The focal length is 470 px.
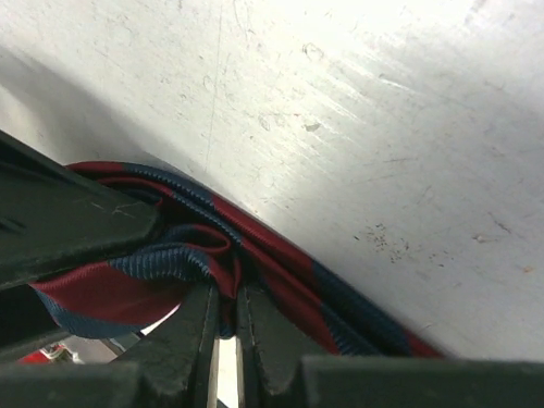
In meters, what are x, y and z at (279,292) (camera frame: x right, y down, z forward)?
(0.002, 0.025, 0.133)

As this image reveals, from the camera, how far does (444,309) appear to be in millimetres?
106

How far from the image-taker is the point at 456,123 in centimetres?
7.4

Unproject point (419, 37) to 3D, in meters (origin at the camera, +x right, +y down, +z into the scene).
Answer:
(0.021, -0.023, 0.069)

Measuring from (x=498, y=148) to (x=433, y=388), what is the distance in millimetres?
50

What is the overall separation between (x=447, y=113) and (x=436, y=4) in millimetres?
16

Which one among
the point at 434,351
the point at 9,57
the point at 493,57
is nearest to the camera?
the point at 493,57

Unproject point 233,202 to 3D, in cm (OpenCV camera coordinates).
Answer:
(-1.1, 0.0, 13.0)

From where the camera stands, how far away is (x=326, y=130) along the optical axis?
91 mm

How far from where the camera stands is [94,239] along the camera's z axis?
123 mm

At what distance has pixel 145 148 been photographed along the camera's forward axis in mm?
140

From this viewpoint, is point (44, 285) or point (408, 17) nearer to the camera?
point (408, 17)

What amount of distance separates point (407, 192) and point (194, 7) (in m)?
0.053

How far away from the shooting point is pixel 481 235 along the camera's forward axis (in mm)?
86

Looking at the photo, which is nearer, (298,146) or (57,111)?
(298,146)

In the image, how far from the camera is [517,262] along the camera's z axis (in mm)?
85

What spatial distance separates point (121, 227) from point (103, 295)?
0.071 ft

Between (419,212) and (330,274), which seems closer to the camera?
(419,212)

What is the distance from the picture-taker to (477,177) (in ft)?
0.257

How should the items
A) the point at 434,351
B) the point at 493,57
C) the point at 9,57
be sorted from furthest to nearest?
1. the point at 9,57
2. the point at 434,351
3. the point at 493,57

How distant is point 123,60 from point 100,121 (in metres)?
0.035

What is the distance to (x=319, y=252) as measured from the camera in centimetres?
12.1
